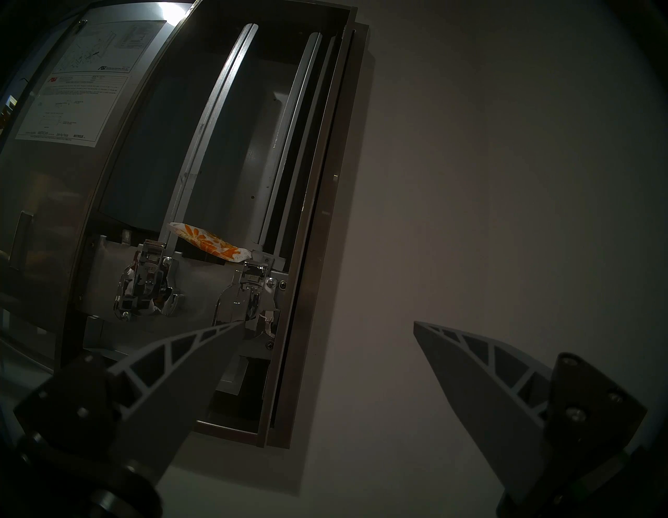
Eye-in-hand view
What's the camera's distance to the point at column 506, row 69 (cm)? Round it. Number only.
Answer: 38
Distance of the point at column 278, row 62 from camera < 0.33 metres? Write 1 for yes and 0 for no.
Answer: 0
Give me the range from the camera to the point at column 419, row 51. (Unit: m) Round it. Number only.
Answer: 0.44
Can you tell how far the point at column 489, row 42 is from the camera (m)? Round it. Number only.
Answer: 0.42
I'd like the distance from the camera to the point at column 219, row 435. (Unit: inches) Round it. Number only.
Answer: 10
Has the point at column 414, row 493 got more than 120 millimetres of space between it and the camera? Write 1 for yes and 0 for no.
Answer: 1
